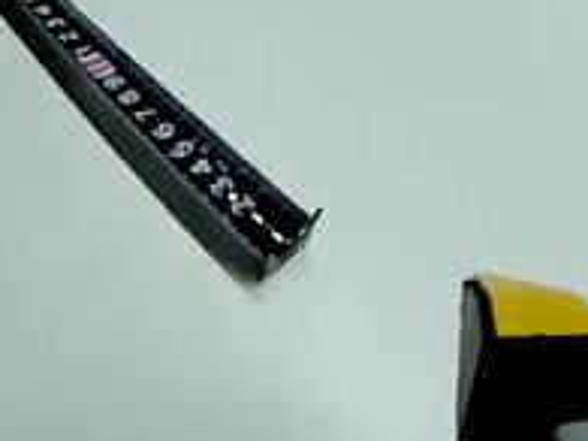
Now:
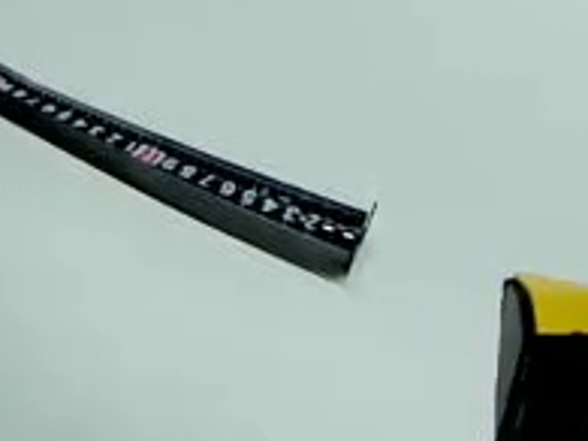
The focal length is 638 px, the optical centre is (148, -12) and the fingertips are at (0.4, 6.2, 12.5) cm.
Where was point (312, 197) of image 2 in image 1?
[252, 174]
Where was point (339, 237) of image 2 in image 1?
[265, 235]
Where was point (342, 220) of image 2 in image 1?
[277, 215]
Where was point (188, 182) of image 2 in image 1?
[123, 110]
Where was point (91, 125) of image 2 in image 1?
[54, 15]
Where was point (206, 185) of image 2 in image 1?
[141, 120]
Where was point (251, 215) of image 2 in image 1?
[174, 174]
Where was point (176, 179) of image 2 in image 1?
[111, 103]
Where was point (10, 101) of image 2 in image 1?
out of view
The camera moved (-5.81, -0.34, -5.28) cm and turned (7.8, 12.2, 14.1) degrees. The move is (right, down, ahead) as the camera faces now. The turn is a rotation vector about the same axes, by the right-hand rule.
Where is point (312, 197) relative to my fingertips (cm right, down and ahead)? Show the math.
Match in image 1: (252, 174)
Lens distortion: large, but it mostly cancels out here
Corrected for the turn = (252, 174) rotated by (-7.8, -12.2, -14.1) degrees = (172, 252)
Parallax in x = 172 - 312 = -140 px
Pixels from centre = 172 - 148 = 24 px
Depth = (focal length · move right - pixels from centre · move ahead) / parallax = (638 · (-5.81) - 24 · (-5.28)) / (-140) = (-3706.78 - (-126.72)) / (-140) = -3580.06 / (-140) = 25.6 cm
Right of the camera ≈ 7.0 cm
Down from the camera ≈ 8.9 cm
From the fingertips = (right, down, depth) - fingertips = (7.0, 8.9, 25.6) - (0.4, 6.2, 12.5) = (6.6, 2.7, 13.1) cm
Would closing now pinch that exact spot? no
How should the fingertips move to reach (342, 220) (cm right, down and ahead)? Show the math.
Match in image 1: (277, 215)
Lens distortion: large, but it mostly cancels out here
Corrected for the turn = (277, 215) rotated by (-7.8, -12.2, -14.1) degrees = (207, 286)
Parallax in x = 207 - 342 = -135 px
Pixels from centre = 207 - 148 = 59 px
Depth = (focal length · move right - pixels from centre · move ahead) / parallax = (638 · (-5.81) - 59 · (-5.28)) / (-135) = (-3706.78 - (-311.52)) / (-135) = -3395.26 / (-135) = 25.2 cm
Right of the camera ≈ 8.3 cm
Down from the camera ≈ 9.9 cm
From the fingertips = (right, down, depth) - fingertips = (8.3, 9.9, 25.2) - (0.4, 6.2, 12.5) = (7.9, 3.7, 12.7) cm
Would closing now pinch that exact spot? no
